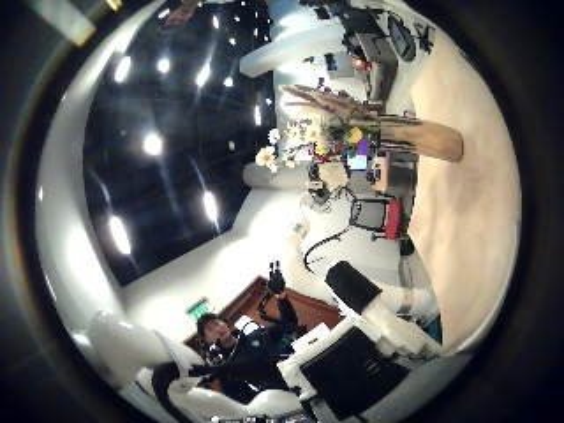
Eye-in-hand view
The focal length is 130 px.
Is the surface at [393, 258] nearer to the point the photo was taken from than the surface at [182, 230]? Yes
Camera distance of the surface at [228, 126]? 2.8 m
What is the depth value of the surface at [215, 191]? 3.0 m
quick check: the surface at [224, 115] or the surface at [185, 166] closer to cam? The surface at [185, 166]
